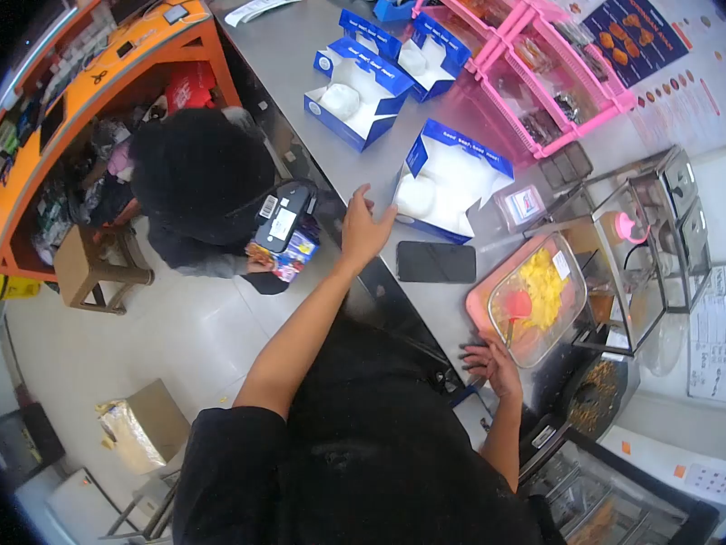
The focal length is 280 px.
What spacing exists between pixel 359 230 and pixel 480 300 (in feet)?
1.037

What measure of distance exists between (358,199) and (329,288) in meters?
0.171

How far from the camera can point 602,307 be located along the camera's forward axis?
56.0 cm

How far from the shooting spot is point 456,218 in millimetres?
558

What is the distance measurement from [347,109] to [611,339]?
2.904ft

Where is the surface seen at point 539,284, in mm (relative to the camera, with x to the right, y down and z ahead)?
(409, 26, 554)

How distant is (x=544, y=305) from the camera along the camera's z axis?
0.543 meters

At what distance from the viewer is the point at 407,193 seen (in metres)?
0.515

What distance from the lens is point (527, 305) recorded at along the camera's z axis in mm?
523

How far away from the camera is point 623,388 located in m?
0.555

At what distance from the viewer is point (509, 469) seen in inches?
14.21

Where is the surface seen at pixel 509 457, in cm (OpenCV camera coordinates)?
(26.6, 34.7, 38.1)

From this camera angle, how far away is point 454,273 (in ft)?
1.801

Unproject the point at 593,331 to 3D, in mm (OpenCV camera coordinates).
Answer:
(684, 176, 609)

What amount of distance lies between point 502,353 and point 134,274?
174.2cm

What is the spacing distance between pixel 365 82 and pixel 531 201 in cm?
48.6

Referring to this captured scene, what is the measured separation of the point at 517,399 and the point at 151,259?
5.845 ft

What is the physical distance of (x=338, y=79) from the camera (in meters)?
0.529
